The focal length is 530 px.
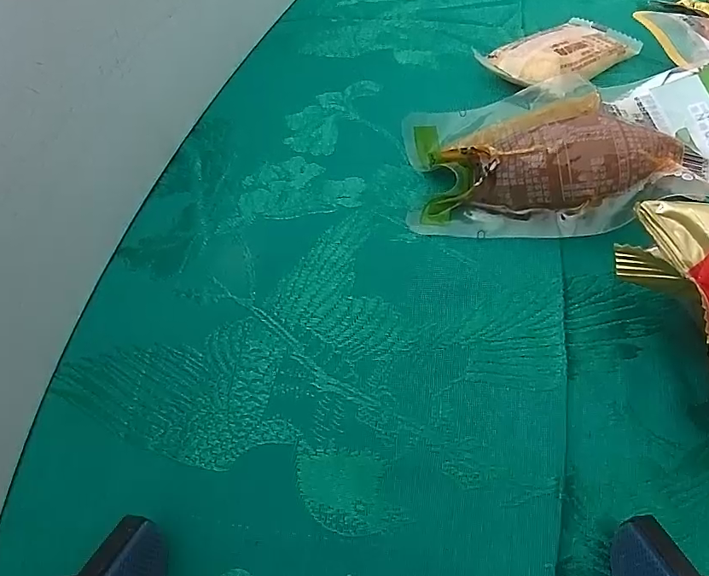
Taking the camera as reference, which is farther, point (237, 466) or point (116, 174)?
point (116, 174)

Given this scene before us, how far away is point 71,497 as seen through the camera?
11.1 cm

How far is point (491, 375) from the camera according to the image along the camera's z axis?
0.13 meters

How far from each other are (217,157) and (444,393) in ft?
0.40

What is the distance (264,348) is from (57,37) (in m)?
0.10

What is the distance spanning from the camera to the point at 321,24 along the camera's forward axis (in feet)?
0.85

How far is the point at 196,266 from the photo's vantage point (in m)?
0.15

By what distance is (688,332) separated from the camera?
5.12 inches

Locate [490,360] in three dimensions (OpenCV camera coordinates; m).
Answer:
(0.034, 0.018, 0.128)

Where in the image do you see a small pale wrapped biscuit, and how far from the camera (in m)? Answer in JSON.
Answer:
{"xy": [558, 53], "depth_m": 0.201}

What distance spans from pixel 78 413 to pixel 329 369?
0.231 ft

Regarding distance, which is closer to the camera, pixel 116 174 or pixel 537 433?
pixel 537 433

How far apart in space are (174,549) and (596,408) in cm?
10.7

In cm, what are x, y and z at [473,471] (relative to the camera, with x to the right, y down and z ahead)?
(2.7, 4.1, 11.1)

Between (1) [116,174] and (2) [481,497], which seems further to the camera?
(1) [116,174]

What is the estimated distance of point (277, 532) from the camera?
0.10 metres

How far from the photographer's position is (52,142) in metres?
0.12

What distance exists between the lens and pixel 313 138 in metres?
0.19

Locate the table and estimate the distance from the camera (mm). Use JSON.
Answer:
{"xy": [345, 381], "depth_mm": 127}

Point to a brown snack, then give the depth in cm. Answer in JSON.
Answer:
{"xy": [541, 168], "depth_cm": 14.3}
